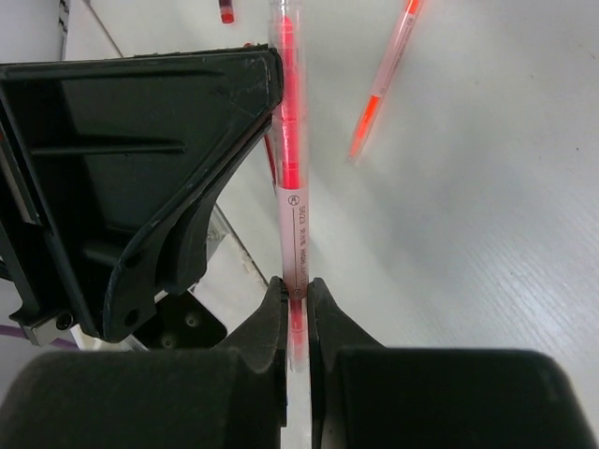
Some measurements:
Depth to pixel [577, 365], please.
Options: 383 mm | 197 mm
197 mm
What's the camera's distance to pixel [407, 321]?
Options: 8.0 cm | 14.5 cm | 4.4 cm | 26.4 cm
26.4 cm
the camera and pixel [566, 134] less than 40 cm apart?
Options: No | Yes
Yes
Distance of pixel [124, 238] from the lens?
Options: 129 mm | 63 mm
129 mm
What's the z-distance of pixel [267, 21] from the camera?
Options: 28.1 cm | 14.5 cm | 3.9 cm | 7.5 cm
28.1 cm
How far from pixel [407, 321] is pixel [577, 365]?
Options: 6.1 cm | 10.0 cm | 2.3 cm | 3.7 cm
10.0 cm
